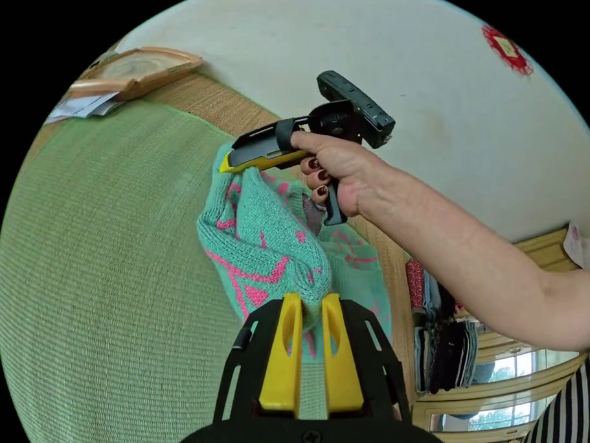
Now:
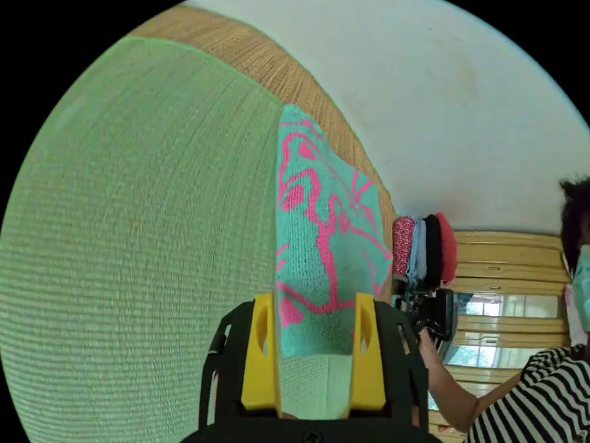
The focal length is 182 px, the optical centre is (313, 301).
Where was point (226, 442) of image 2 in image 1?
on the gripper
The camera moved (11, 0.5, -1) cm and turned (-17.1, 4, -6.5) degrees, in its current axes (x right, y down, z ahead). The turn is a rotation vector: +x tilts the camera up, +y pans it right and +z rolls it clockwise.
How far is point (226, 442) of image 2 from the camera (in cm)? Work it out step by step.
Same point in image 1: it moves with the camera, so can't triangulate
Estimated depth ≈ 4.4 cm
